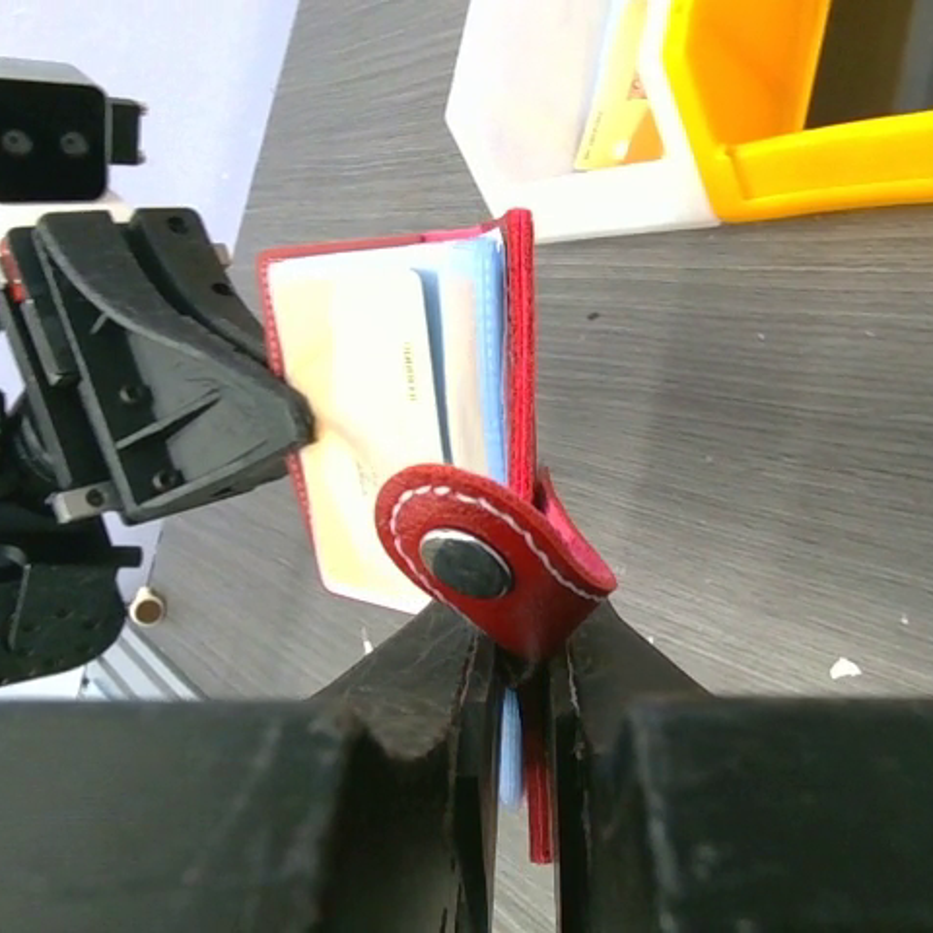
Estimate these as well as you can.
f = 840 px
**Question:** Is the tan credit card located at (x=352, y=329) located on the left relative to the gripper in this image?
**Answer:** yes

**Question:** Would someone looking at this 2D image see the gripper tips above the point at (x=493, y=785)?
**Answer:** yes

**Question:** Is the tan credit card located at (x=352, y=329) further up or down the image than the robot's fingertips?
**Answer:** up

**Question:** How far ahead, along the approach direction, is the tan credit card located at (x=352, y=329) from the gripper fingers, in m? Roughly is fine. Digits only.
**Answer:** 0.08

